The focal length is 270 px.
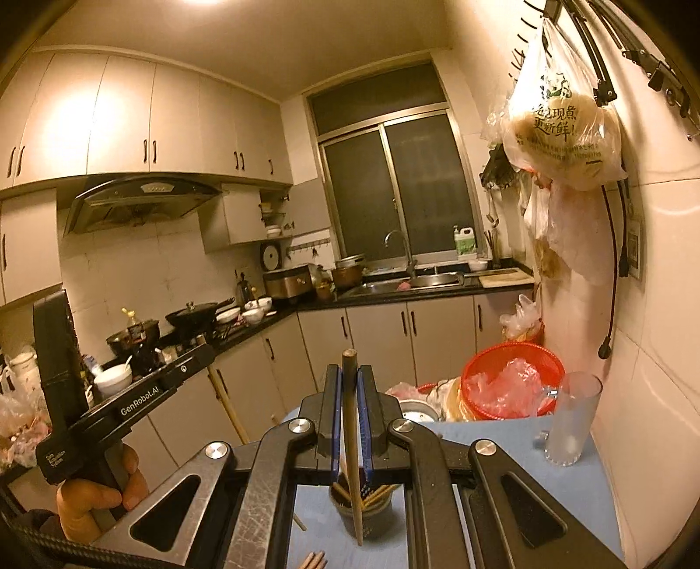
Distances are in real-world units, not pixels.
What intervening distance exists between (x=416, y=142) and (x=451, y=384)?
172.5 cm

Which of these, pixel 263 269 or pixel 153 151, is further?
pixel 263 269

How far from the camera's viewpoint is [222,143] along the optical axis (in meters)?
1.361

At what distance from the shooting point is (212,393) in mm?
1074

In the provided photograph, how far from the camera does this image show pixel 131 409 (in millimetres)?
107

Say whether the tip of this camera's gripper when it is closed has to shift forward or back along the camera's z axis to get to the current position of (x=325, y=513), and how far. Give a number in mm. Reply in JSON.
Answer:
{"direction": "forward", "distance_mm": 207}

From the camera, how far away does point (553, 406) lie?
521mm

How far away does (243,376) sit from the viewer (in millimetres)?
1268

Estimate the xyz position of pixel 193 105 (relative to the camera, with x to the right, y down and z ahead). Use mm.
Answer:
(-921, -1198, 1105)

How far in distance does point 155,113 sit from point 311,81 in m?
1.360

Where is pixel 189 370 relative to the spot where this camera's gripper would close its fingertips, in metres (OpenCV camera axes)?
(-0.125, 0.017, 0.054)

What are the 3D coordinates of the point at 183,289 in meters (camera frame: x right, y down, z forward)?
(-1.037, -0.083, 1.509)

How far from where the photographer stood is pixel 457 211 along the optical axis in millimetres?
1755

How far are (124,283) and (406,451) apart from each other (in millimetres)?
1644

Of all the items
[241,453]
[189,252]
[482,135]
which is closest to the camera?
[241,453]

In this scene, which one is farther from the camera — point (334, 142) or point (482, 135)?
point (334, 142)

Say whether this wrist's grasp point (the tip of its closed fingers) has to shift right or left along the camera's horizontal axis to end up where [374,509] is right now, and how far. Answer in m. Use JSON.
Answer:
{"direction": "right", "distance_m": 0.035}

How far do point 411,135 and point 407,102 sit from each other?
0.993 feet

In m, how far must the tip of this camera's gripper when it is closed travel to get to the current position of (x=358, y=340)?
1.497

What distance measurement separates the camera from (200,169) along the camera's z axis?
121.4cm

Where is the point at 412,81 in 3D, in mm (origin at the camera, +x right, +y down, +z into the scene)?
(532, -1749, 1539)

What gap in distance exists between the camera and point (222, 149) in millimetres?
1356

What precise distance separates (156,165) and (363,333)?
4.890 ft

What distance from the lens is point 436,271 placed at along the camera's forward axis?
69.15 inches

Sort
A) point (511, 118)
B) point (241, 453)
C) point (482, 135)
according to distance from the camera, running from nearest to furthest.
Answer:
point (241, 453) → point (511, 118) → point (482, 135)

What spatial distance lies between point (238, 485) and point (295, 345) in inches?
65.51

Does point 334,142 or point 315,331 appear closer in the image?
point 315,331
